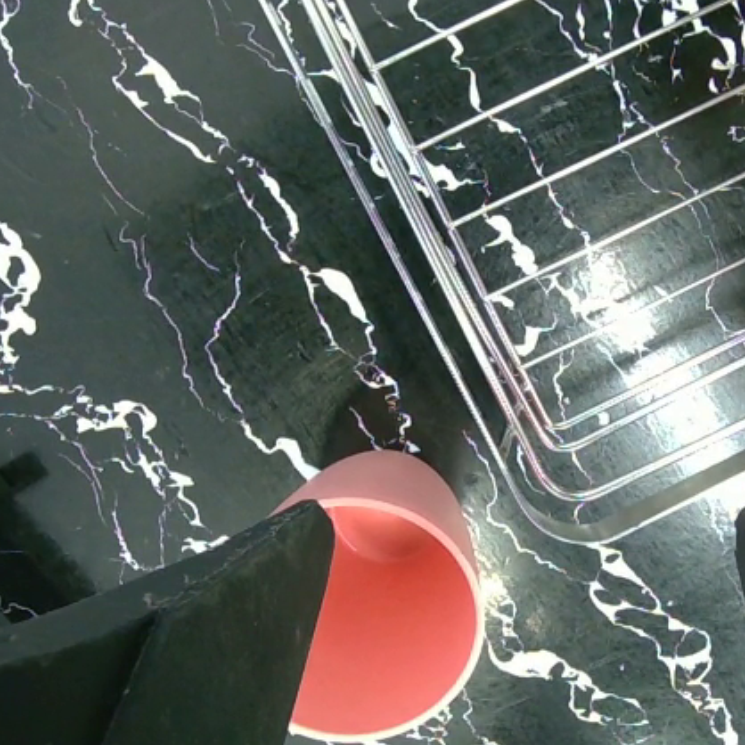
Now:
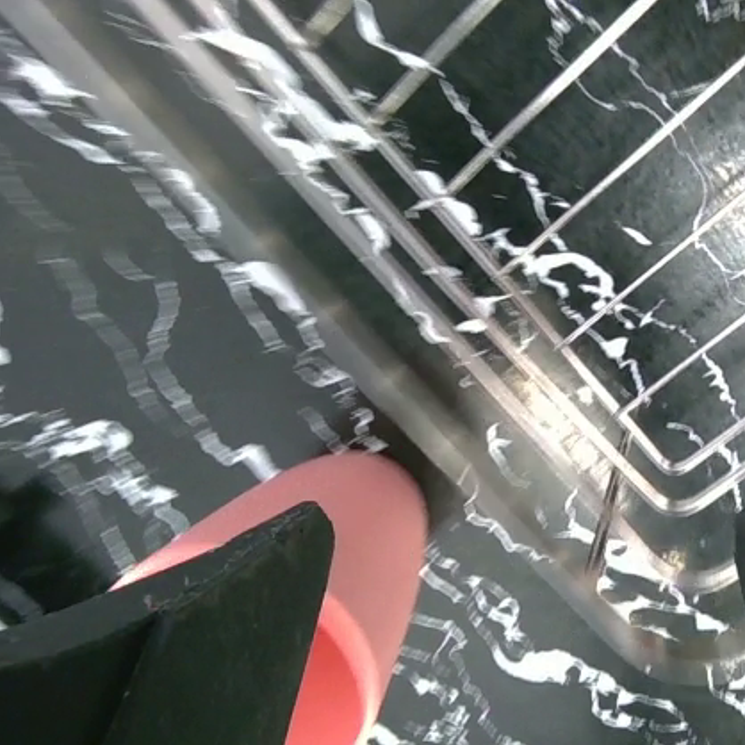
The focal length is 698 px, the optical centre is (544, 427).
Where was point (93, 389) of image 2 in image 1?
[129, 369]
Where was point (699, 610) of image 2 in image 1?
[671, 613]
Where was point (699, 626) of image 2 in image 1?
[670, 627]
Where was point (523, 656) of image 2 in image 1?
[512, 656]
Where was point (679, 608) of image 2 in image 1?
[656, 611]
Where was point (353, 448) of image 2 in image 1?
[392, 447]
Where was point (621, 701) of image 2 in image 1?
[595, 697]
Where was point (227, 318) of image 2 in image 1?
[288, 315]
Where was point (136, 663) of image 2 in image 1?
on the gripper
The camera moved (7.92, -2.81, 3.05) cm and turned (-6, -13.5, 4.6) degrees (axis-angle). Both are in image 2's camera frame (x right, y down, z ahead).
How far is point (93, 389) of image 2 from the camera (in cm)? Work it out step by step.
Same point in image 1: (129, 369)
Lens distortion: small
Without the rotation = (129, 369) rotated by (6, 13.5, -4.6) degrees = (319, 328)
Shift in x = 319 - 93 = 226 px
Pixels from centre = 319 - 544 = -225 px
Depth = (focal length * move right - pixels from centre * move ahead) / shift = (698 * 7.92 - (-225) * 3.05) / 226 = (5528.16 - (-686.25)) / 226 = 6214.41 / 226 = 27.5 cm
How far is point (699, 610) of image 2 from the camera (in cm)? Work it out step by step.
Same point in image 1: (671, 613)
Lens distortion: small
Without the rotation = (671, 613) rotated by (6, 13.5, -4.6) degrees = (860, 529)
Shift in x = 860 - 699 = 161 px
Pixels from centre = 860 - 544 = 316 px
Depth = (focal length * move right - pixels from centre * move ahead) / shift = (698 * 7.92 - 316 * 3.05) / 161 = (5528.16 - 963.8) / 161 = 4564.36 / 161 = 28.4 cm
